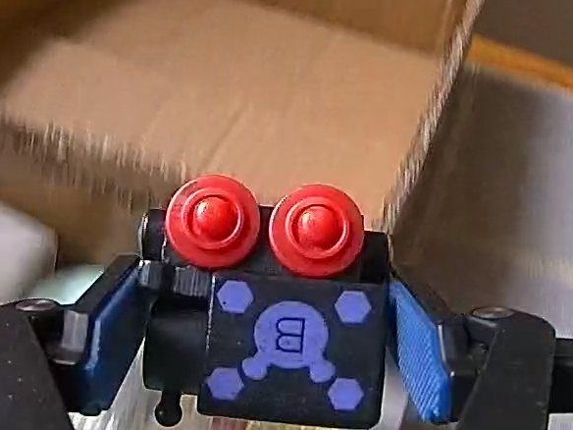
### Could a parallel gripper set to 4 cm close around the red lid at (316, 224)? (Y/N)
Y

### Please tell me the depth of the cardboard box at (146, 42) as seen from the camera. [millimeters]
433 mm.

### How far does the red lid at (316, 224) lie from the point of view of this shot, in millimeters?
Depth: 128 mm.

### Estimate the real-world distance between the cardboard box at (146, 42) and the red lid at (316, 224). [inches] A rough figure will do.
Straight line: 13 in.

